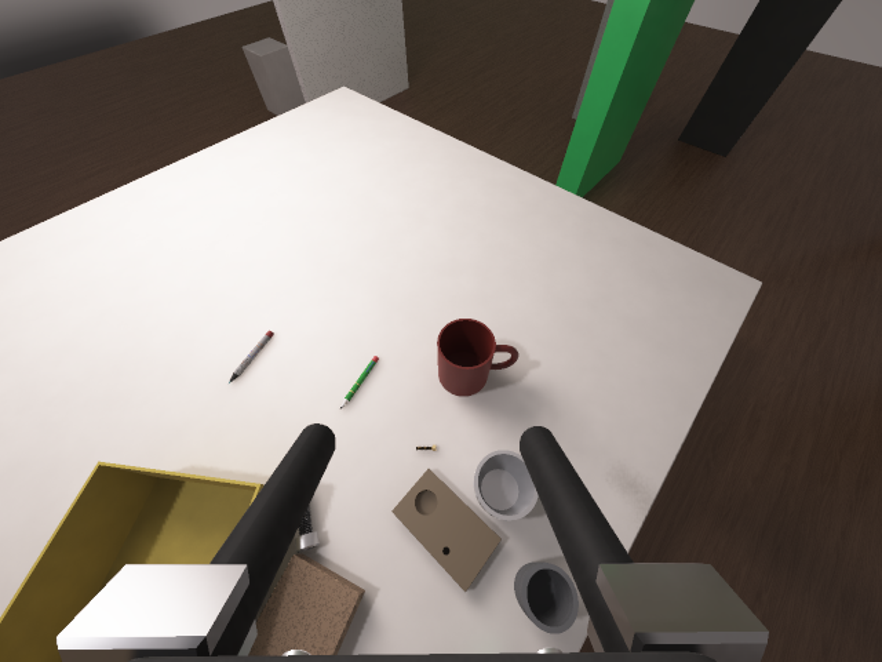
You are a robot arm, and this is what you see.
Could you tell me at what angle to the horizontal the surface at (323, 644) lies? 0 degrees
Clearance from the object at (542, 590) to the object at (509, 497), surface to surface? 4.2 cm
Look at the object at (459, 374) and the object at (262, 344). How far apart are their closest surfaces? 27.5 cm
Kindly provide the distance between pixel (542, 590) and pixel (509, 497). 9.6 cm
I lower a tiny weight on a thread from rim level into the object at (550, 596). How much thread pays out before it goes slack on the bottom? 5.3 cm
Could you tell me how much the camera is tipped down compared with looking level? 58 degrees
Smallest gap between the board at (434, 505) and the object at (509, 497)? 1.0 cm
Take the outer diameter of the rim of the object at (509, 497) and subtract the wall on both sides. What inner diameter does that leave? 6.4 cm
